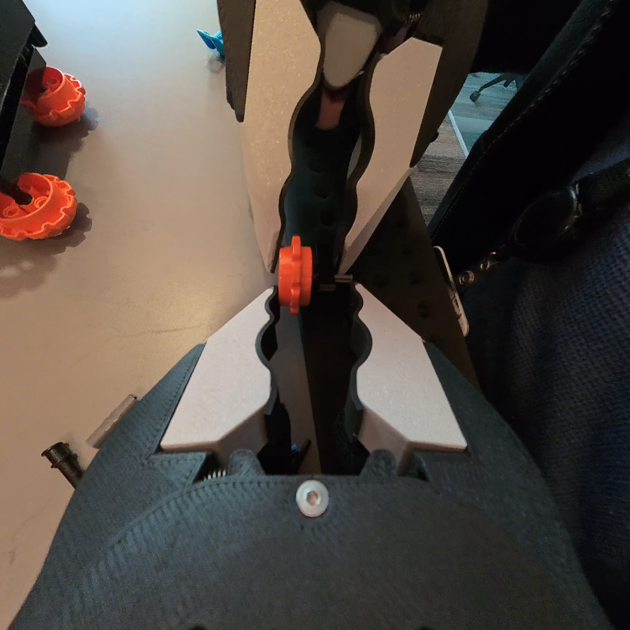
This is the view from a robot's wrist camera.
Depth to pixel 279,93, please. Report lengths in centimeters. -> 10.1 centimeters
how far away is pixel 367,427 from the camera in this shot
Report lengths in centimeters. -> 6.9 centimeters
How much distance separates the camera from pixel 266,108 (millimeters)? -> 102 millimeters
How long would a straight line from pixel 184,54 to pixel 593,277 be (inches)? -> 12.3 inches
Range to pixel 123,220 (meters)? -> 0.157 meters
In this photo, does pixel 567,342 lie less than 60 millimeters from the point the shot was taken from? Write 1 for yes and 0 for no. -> 0
